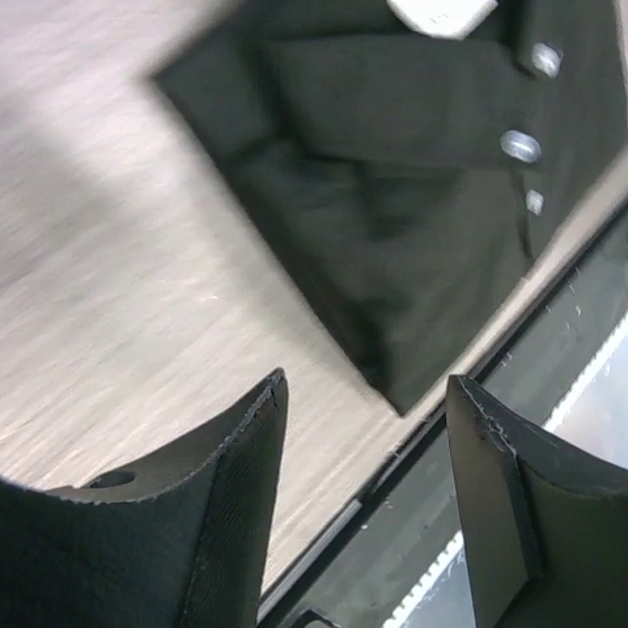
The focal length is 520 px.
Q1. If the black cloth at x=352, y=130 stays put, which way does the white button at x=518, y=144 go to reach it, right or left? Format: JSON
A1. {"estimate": "left"}

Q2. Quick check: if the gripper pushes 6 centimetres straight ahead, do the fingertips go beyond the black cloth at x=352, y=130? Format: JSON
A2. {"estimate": false}

